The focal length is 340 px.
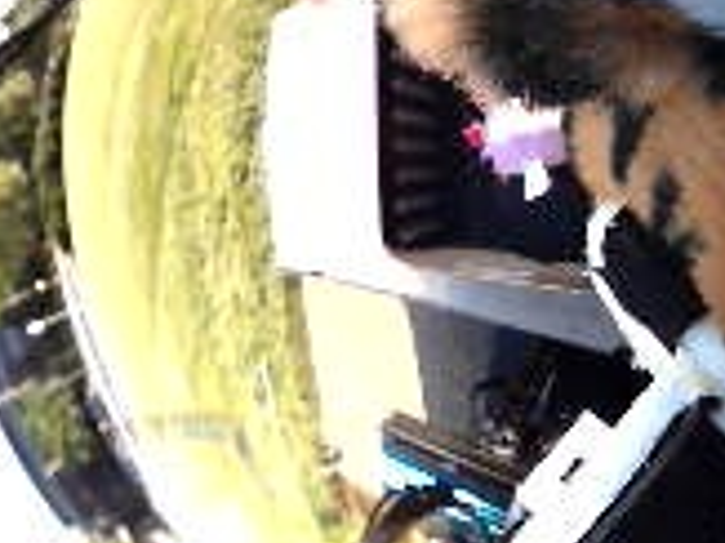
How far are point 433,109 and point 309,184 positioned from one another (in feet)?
1.012

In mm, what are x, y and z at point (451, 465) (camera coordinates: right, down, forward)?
(115, 265, 402)

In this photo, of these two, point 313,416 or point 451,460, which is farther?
point 313,416

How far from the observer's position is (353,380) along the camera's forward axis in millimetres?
1627

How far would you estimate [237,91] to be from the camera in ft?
5.594

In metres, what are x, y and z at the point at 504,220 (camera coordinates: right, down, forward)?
(0.197, -0.080, 0.460)

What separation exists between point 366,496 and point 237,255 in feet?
5.511

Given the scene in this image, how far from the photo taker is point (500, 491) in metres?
0.355

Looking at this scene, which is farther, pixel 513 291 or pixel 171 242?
pixel 171 242

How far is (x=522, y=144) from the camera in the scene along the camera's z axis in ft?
1.163

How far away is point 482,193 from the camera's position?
0.477m

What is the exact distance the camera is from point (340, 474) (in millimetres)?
1990

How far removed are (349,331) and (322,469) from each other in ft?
3.994

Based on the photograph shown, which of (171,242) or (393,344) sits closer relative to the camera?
(393,344)

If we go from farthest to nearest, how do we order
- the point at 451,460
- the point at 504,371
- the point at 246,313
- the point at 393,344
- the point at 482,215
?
the point at 246,313 → the point at 393,344 → the point at 504,371 → the point at 482,215 → the point at 451,460

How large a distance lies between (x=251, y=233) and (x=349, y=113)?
1373 millimetres

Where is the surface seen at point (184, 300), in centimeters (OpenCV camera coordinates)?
(-153.8, 18.2, 285.1)

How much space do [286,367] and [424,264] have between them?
5.655 feet

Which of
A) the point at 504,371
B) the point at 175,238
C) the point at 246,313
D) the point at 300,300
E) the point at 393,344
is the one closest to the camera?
the point at 504,371

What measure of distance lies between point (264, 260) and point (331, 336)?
0.548 metres

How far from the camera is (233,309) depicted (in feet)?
7.316

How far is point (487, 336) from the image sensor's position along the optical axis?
42.57 inches

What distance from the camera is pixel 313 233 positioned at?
74.2 cm
